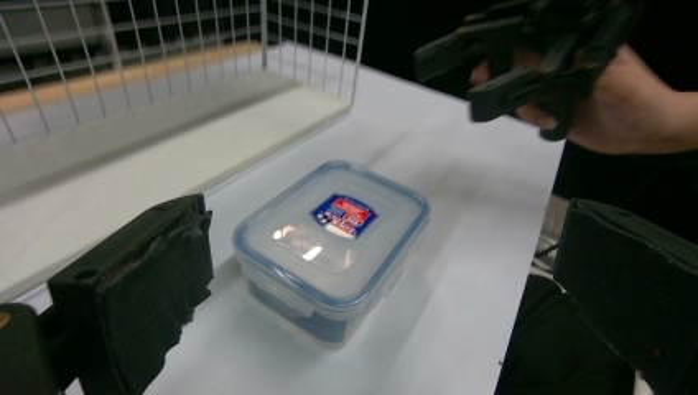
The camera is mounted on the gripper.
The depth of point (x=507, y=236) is 322 mm.
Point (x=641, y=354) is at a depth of 69 mm.
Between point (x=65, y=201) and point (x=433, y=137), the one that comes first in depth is point (x=65, y=201).
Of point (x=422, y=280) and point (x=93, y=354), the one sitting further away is point (x=422, y=280).
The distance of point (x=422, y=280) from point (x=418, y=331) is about 44 mm.
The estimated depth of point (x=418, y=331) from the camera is 233 mm.
